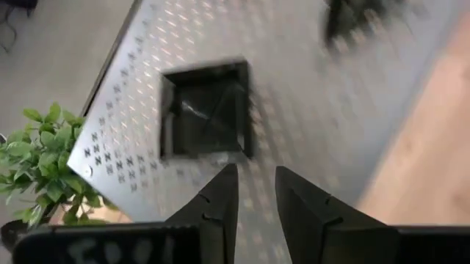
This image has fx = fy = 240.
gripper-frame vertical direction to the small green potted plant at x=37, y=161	Down
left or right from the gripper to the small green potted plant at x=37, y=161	Left
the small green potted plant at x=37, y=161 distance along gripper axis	15.2 cm
